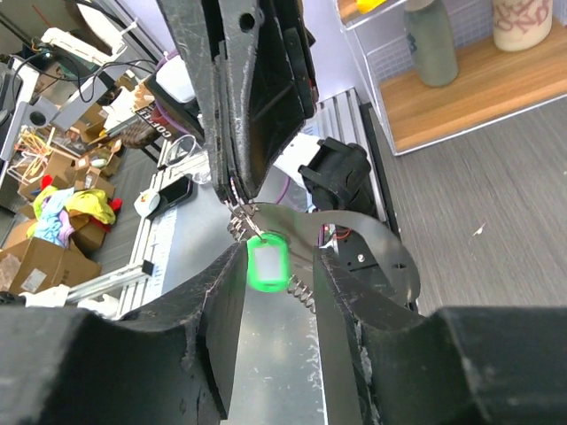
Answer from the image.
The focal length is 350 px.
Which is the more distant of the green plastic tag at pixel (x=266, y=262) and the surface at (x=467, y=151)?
surface at (x=467, y=151)
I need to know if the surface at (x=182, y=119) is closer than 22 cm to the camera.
No.
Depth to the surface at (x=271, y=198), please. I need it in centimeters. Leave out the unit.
67.9
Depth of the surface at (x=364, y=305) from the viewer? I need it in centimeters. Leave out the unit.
8.4
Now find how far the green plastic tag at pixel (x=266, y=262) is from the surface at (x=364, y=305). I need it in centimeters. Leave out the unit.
7.7
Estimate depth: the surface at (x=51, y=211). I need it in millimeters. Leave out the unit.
2425
